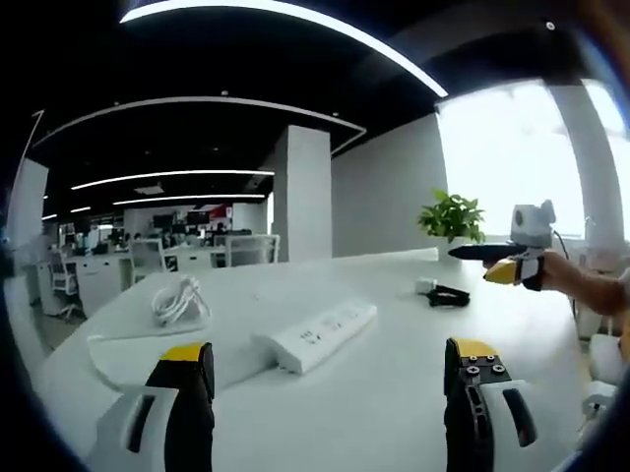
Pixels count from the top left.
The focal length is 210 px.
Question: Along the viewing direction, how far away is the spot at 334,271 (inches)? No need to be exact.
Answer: about 31 in

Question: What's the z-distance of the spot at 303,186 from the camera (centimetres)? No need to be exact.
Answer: about 332 cm

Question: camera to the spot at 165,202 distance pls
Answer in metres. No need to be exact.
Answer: about 4.20 m

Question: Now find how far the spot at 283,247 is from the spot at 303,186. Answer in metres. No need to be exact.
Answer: about 1.07 m

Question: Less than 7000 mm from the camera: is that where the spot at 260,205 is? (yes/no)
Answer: yes

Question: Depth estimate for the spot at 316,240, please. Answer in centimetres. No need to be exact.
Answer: about 354 cm

